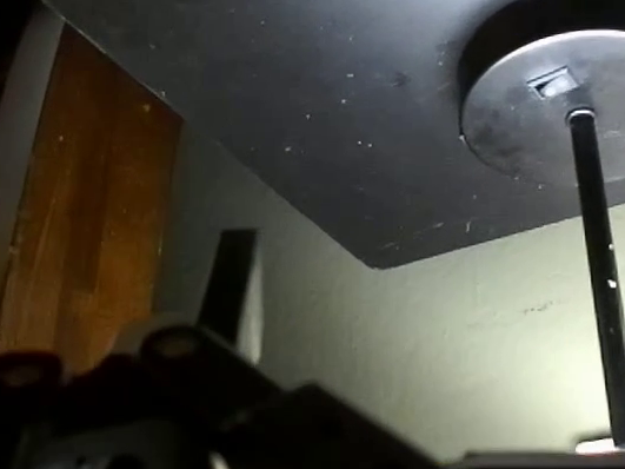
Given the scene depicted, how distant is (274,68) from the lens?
447mm

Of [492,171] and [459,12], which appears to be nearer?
[459,12]

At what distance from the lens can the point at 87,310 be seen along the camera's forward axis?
1.859ft

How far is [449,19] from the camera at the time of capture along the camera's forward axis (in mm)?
406

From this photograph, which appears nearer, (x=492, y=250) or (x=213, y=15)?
(x=213, y=15)

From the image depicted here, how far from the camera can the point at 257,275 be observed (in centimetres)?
15.3

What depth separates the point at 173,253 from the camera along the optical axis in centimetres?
94.9

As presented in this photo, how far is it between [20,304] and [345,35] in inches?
10.35

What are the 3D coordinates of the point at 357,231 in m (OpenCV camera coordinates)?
(0.030, -0.002, 0.569)

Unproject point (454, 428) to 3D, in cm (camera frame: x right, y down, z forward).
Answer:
(10.9, 14.7, 66.9)

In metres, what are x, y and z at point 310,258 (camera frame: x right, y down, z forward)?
(-0.002, 0.022, 0.815)

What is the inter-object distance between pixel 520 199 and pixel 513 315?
0.168 meters

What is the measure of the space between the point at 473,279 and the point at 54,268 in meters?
0.322

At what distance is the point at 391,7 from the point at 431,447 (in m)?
0.389

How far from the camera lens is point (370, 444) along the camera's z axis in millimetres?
93

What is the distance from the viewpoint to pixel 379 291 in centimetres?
75.1

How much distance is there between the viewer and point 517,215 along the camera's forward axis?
53.3 cm

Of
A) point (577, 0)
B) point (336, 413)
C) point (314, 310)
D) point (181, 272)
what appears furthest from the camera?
point (181, 272)

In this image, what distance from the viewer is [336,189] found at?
0.531m

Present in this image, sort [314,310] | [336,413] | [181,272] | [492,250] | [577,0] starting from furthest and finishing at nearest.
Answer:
1. [181,272]
2. [314,310]
3. [492,250]
4. [577,0]
5. [336,413]

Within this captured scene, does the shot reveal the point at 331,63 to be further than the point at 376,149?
No

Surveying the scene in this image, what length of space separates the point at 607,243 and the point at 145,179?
381 mm

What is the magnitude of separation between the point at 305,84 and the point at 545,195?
0.537ft
